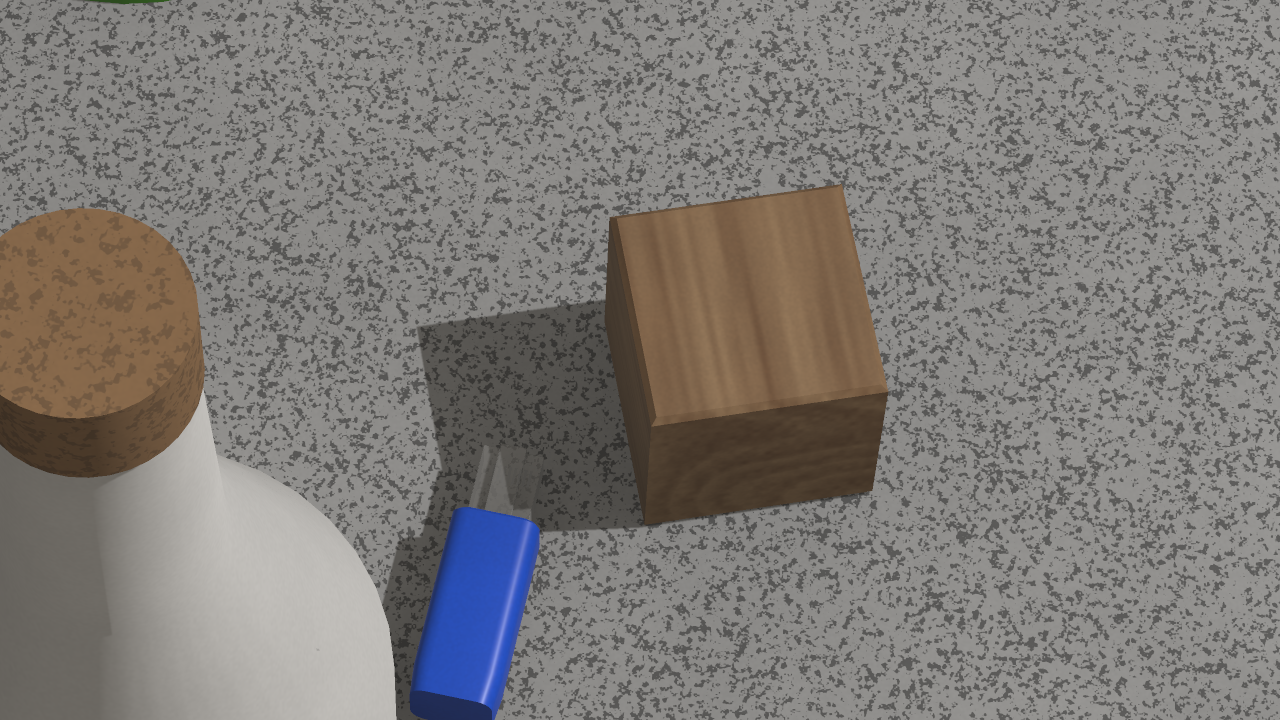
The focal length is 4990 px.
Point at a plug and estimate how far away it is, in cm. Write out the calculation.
Position in the image: (480, 592)
Endpoints: (437, 574), (526, 596)
Apparent span = √((526 - 437)² + (596 - 574)²) = 92 px
Actual span ≈ 1.7 cm
Depth = focal length · actual span / apparent span = 4990 · 1.7 / 92 = 92.2 cm
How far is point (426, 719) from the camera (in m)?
0.931
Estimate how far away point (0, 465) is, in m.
0.649
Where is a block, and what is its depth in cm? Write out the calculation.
Position in the image: (744, 353)
Endpoints: (723, 201), (768, 505)
Apparent span = √((768 - 723)² + (505 - 201)²) = 307 px
Actual span ≈ 6.0 cm
Depth = focal length · actual span / apparent span = 4990 · 6.0 / 307 = 97.5 cm
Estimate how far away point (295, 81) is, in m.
0.994
